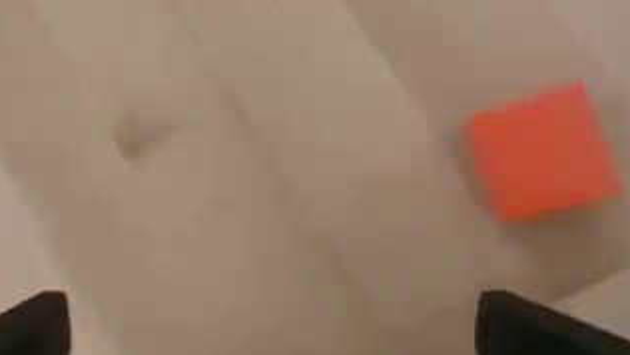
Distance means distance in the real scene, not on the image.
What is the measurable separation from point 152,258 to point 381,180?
88 millimetres

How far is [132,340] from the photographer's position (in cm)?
23.6

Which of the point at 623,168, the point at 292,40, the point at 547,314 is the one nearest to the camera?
the point at 547,314

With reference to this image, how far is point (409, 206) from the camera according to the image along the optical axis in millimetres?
213

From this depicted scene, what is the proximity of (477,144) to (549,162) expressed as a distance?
21 mm

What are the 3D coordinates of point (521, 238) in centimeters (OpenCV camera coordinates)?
(6.1, 1.9, 20.6)

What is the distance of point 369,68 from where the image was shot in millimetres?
217

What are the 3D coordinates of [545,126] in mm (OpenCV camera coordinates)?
(64, -14, 197)

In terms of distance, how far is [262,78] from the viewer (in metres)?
0.226

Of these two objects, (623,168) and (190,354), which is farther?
(190,354)

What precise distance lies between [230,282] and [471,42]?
0.111m

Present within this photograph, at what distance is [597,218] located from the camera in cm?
20.1

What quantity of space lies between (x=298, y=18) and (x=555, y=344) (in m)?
0.157

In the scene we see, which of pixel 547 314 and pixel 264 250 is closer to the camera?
pixel 547 314

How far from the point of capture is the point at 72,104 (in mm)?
243

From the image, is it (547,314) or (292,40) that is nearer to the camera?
(547,314)

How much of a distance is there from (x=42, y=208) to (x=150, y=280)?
0.055m

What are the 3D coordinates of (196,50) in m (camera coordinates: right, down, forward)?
(-0.043, -0.046, 0.231)

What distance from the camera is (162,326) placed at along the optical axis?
0.764 feet

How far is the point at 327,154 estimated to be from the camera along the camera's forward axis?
8.65 inches

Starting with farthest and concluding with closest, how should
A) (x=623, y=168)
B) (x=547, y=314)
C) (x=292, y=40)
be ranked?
(x=292, y=40)
(x=623, y=168)
(x=547, y=314)

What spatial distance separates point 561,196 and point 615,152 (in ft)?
0.066

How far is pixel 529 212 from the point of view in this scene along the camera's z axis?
0.663 ft
